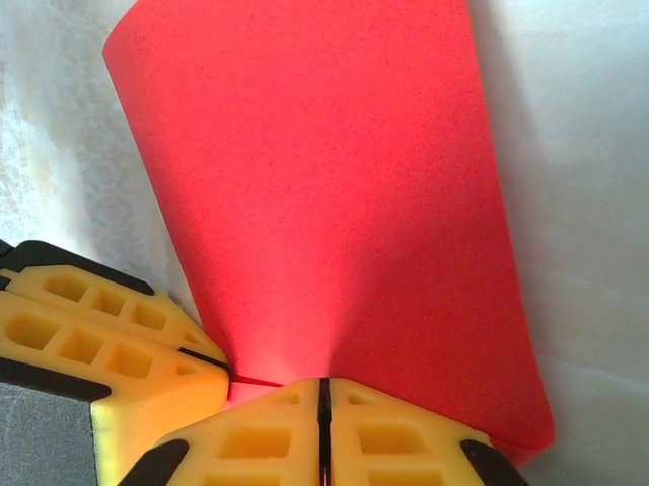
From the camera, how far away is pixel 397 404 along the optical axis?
7.6 cm

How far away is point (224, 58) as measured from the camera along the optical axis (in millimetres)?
90

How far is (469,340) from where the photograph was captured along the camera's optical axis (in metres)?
0.068

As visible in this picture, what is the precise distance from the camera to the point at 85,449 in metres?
0.091

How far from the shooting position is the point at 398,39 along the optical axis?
0.062 m

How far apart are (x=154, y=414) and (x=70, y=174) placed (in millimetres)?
125

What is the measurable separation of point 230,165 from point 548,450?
8.7cm

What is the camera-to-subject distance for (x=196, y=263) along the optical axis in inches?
4.75

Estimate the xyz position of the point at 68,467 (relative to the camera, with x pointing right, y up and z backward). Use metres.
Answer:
(-0.060, -0.051, -0.092)

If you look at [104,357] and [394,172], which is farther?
[104,357]

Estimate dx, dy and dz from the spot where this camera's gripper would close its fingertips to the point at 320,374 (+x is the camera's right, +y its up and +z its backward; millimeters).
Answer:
(-2, 5, -3)

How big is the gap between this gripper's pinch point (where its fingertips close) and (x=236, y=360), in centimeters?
3.7

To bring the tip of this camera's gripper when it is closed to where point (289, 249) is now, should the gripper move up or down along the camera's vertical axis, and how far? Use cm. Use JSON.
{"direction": "up", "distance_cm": 3.5}

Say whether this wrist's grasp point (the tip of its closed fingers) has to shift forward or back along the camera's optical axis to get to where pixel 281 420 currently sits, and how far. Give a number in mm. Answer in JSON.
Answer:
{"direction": "back", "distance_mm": 23}

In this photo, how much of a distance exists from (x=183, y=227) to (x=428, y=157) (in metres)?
0.082

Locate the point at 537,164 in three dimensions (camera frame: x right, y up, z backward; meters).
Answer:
(0.030, 0.012, -0.055)

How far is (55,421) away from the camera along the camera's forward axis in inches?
3.39

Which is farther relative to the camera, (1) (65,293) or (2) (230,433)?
(1) (65,293)

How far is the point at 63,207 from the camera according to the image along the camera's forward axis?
18.9 cm

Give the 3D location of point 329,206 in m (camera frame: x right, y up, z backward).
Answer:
(0.001, 0.008, -0.081)

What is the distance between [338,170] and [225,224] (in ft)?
0.137

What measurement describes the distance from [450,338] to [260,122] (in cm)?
6.0

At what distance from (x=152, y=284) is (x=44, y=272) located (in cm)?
3.8

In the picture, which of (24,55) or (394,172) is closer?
(394,172)

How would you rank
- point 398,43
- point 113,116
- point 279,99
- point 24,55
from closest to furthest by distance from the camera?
point 398,43
point 279,99
point 113,116
point 24,55

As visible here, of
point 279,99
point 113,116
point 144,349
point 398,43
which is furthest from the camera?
point 113,116

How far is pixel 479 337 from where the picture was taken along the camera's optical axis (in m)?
0.067
